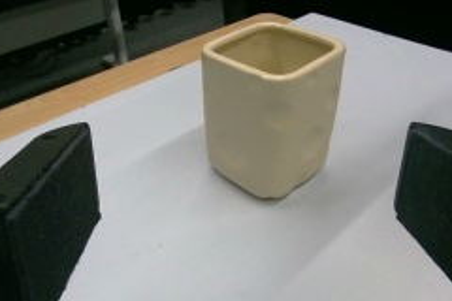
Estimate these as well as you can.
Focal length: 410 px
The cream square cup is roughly 0.096 metres across.
